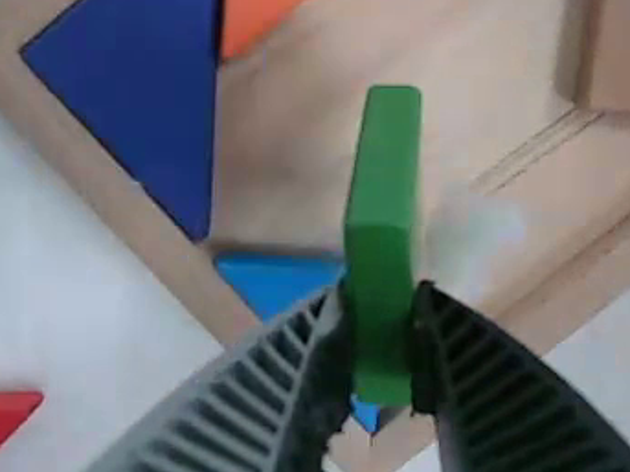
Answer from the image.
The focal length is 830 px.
the dark blue triangle @ column 144, row 57 camera depth	16.0 cm
farther from viewpoint the spot at pixel column 588, row 136 vs the spot at pixel column 441, row 373	the spot at pixel column 588, row 136
the dark blue triangle @ column 144, row 57–the spot at pixel column 441, row 373 distance	8.9 cm
the spot at pixel column 45, row 386 / the spot at pixel column 78, row 384 distance	0.7 cm
closer to viewer the spot at pixel column 408, row 316 vs the spot at pixel column 78, row 384	the spot at pixel column 408, row 316
camera range to the spot at pixel column 601, row 250	17.0 cm
the spot at pixel column 537, row 241 distance from lens	17.2 cm
